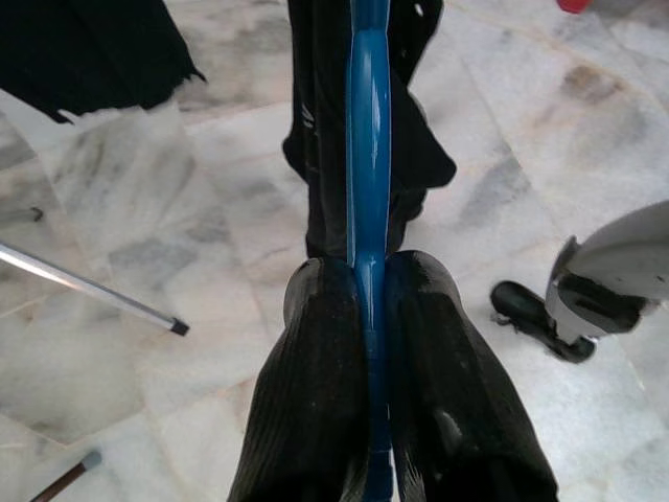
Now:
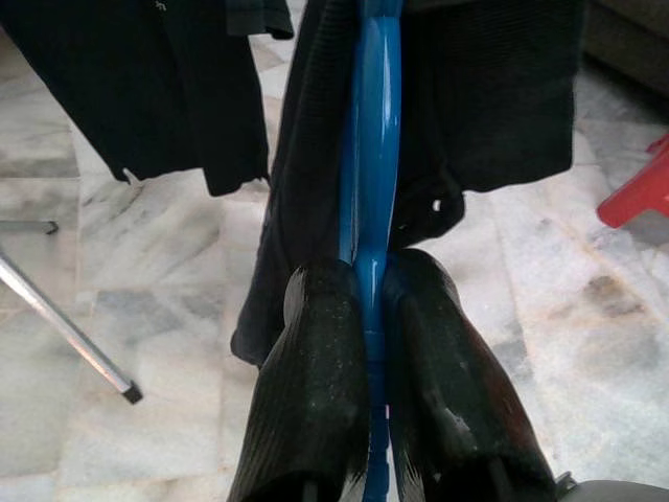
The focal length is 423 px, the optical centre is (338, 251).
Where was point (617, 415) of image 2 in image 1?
[616, 193]
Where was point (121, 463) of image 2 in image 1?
[196, 384]
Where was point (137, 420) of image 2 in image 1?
[193, 347]
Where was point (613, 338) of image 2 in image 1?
[599, 124]
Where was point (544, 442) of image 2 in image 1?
[555, 240]
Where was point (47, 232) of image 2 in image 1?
[34, 219]
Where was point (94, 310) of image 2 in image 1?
[112, 271]
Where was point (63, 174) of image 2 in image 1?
[19, 159]
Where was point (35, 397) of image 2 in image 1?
[98, 360]
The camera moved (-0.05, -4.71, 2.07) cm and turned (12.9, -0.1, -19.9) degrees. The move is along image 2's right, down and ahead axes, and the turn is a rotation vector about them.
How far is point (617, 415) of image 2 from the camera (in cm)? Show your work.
In image 1: (616, 193)
Lens distortion: small
Without the rotation = (616, 193) rotated by (-12.9, 0.1, 19.9) degrees = (609, 387)
Disparity in y = 387 - 415 = -28 px
Pixels from centre = 387 - 251 = 136 px
Depth = (focal length · move down - pixels from centre · move ahead) / disparity = (423 · (-4.71) - 136 · 2.07) / (-28) = (-1992.33 - 281.52) / (-28) = -2273.85 / (-28) = 81.2 cm
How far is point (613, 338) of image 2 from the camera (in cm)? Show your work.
In image 1: (599, 124)
Lens distortion: small
Without the rotation = (599, 124) rotated by (-12.9, 0.1, 19.9) degrees = (607, 314)
Disparity in y = 314 - 338 = -24 px
Pixels from centre = 314 - 251 = 63 px
Depth = (focal length · move down - pixels from centre · move ahead) / disparity = (423 · (-4.71) - 63 · 2.07) / (-24) = (-1992.33 - 130.41) / (-24) = -2122.74 / (-24) = 88.4 cm
